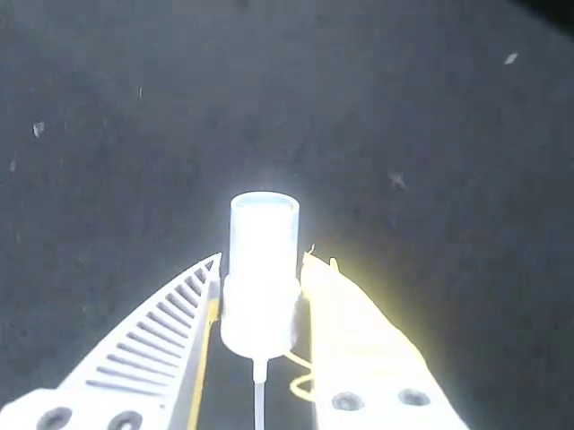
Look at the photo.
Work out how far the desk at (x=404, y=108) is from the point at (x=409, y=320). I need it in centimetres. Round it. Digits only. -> 15
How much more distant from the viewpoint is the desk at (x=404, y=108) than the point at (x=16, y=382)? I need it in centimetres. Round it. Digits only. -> 7
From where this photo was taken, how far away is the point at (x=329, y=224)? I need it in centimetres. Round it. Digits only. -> 26
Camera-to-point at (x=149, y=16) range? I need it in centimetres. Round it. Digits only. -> 31
